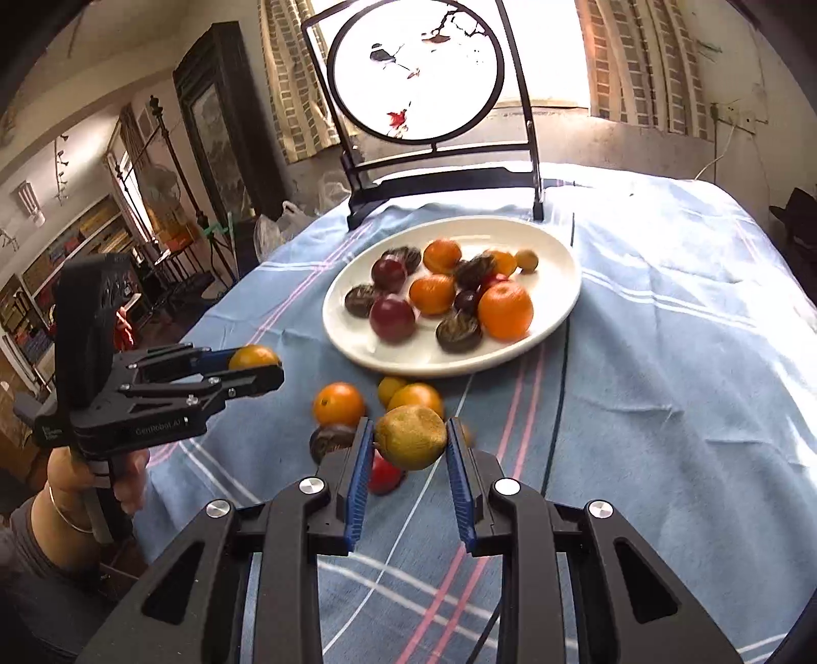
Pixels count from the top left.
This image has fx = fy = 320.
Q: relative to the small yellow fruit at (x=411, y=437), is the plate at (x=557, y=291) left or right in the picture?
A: right
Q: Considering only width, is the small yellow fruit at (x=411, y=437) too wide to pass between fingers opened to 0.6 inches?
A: Yes
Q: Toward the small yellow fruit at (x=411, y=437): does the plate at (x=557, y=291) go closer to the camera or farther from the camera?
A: closer
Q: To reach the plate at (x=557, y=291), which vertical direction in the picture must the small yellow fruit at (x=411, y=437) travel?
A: up
